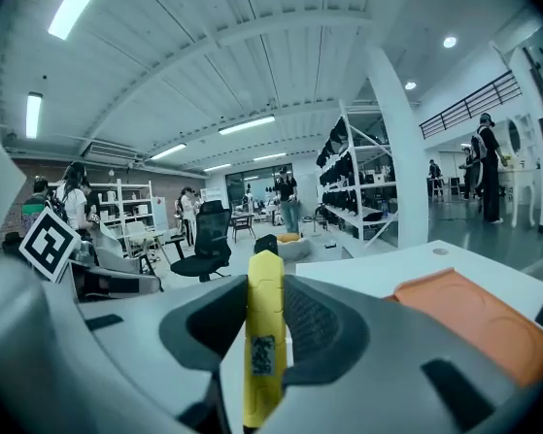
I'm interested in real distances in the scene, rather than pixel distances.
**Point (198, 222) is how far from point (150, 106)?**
Straight line: 2416 mm.

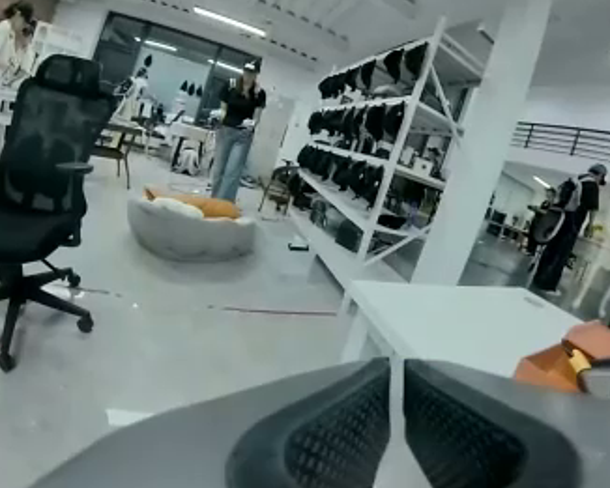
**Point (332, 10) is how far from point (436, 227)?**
Straight line: 3698 mm.

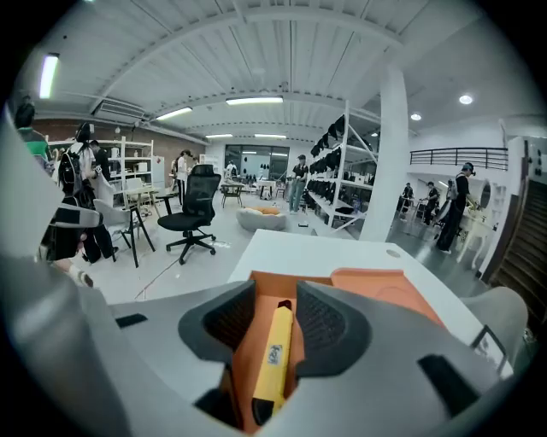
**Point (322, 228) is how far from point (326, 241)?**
Straight line: 2012 mm.

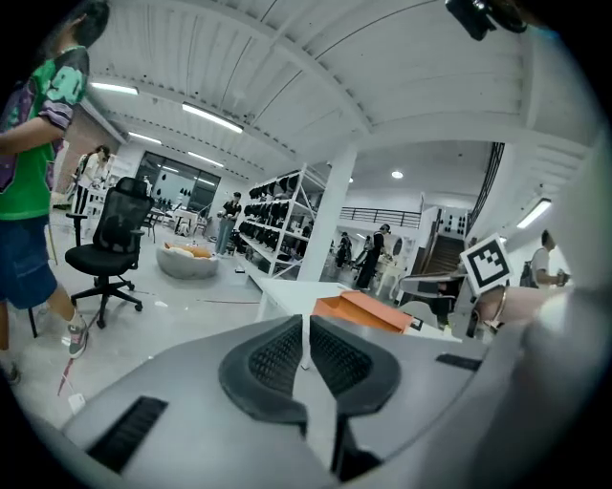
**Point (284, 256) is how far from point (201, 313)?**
Straight line: 1353 mm.

